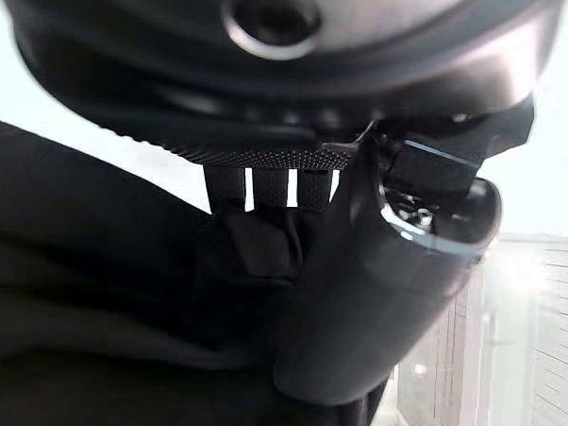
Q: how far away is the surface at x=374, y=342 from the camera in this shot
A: The distance from the camera to the surface at x=374, y=342 is 7.1 centimetres.
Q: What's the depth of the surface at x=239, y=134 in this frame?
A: From the lens, the surface at x=239, y=134 is about 6.5 centimetres away.
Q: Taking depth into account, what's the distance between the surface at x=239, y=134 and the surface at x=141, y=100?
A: Measured in 3D, the distance from the surface at x=239, y=134 to the surface at x=141, y=100 is 1.9 centimetres.
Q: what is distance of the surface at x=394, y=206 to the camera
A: The surface at x=394, y=206 lies at roughly 6.0 centimetres from the camera.
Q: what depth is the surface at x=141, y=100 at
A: The surface at x=141, y=100 sits 5.7 centimetres from the camera.
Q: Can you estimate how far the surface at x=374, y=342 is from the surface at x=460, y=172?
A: From the surface at x=460, y=172 to the surface at x=374, y=342 it is 4.6 centimetres.
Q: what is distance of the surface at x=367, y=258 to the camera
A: In this image, the depth of the surface at x=367, y=258 is roughly 6.0 centimetres.
